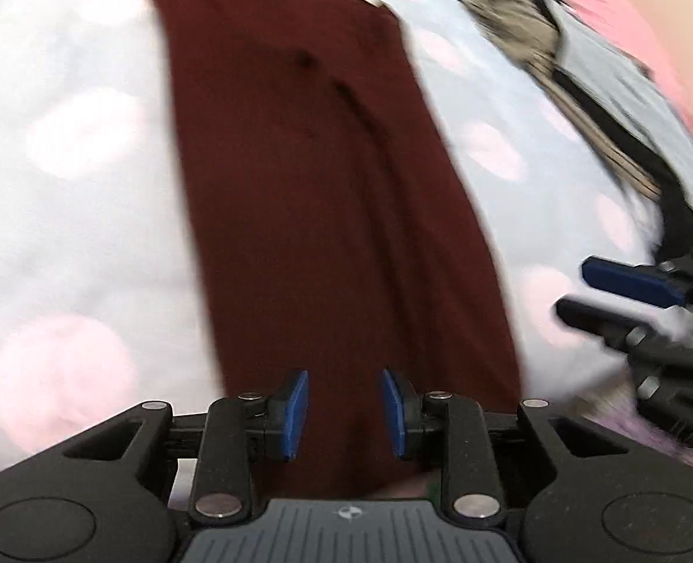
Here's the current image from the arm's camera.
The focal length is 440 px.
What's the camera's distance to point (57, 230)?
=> I'd say 0.185 meters.
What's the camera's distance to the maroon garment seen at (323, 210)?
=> I'd say 0.245 meters.
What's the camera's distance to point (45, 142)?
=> I'd say 0.199 meters.
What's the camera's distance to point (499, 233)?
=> I'd say 0.320 meters.
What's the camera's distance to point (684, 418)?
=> I'd say 0.125 meters.
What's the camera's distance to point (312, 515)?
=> I'd say 0.057 meters.
